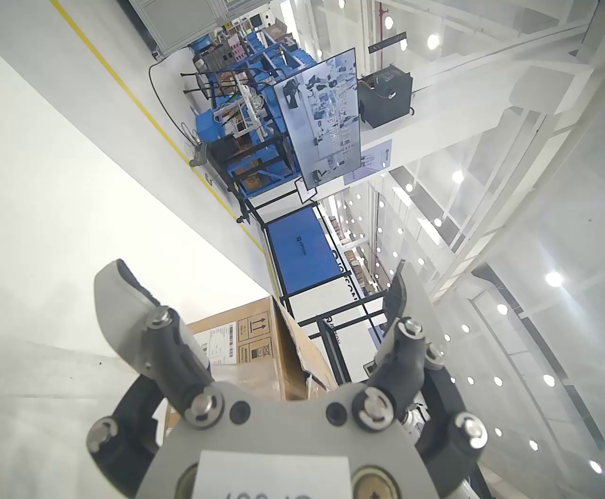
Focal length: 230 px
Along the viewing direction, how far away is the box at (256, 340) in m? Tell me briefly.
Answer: It's roughly 0.30 m from the lens.
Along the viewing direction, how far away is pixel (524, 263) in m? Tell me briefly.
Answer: It's roughly 3.73 m from the lens.
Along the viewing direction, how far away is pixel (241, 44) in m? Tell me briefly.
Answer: It's roughly 4.06 m from the lens.
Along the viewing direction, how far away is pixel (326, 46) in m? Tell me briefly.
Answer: It's roughly 4.63 m from the lens.
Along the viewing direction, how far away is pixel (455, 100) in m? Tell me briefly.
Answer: It's roughly 3.04 m from the lens.
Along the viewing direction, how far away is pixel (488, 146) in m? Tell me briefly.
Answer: It's roughly 3.61 m from the lens.
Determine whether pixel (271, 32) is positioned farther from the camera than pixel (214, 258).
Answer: Yes
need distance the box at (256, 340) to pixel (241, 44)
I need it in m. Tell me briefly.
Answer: Around 5.61 m, point to point.
